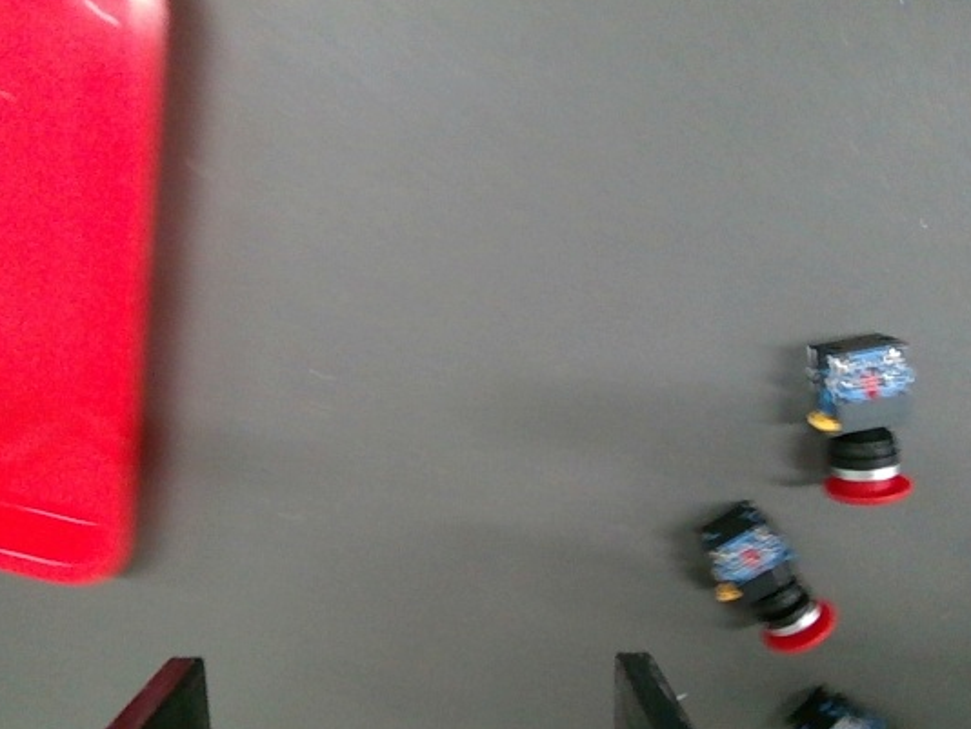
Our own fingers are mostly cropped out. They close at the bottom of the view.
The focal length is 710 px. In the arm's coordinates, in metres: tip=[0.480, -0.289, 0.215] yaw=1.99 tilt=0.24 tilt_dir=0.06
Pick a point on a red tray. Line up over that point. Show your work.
Red tray: pixel (19, 99)
Going straight down, the gripper lands at: (473, 424)
Gap right in the picture ≈ -0.219 m
Gap up in the picture ≈ 0.167 m
Picture right, in the arm's axes = (cos(yaw), sin(yaw)) = (cos(1.99), sin(1.99)) = (-0.407, 0.913)
Picture up, in the arm's axes = (-sin(yaw), cos(yaw)) = (-0.913, -0.407)
Move = gap right × picture right + gap up × picture up = -0.219 × (-0.407, 0.913) + 0.167 × (-0.913, -0.407) = (-0.063, -0.268) m
New position = tip + move = (0.480, -0.289) + (-0.063, -0.268) = (0.417, -0.557) m
Distance to move = √((-0.063)² + (-0.268)²) = 0.275 m
Lined up to begin with (within 0.02 m)? 0.275 ≥ 0.02, so no
